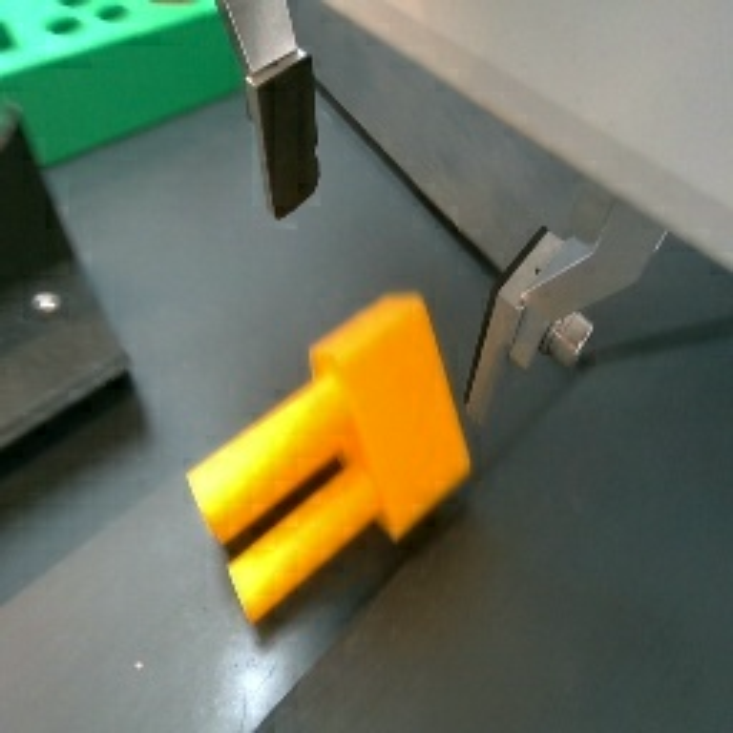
Quick one: depth of the spot at (330, 370), in mm?
=> 174 millimetres, roughly.
How far away does the spot at (628, 448) sit from the point where this was shot, in mm?
=> 182 millimetres or so.
At what distance from the camera does the spot at (645, 565) appear, in mm?
=> The spot at (645, 565) sits about 139 millimetres away.
Tell me which of the spot at (353, 270) and the spot at (164, 659) is more distant from the lens.
=> I think the spot at (353, 270).
Is the spot at (121, 548) less than 300 millimetres away from where the picture was taken? True or false?
=> true
If I drew a straight line from the spot at (187, 531) to the spot at (121, 548), how long would it be, in mm?
=> Somewhere around 27 millimetres.
Give me the range from the camera to the spot at (187, 531). [mm]
=> I'd estimate 197 millimetres.
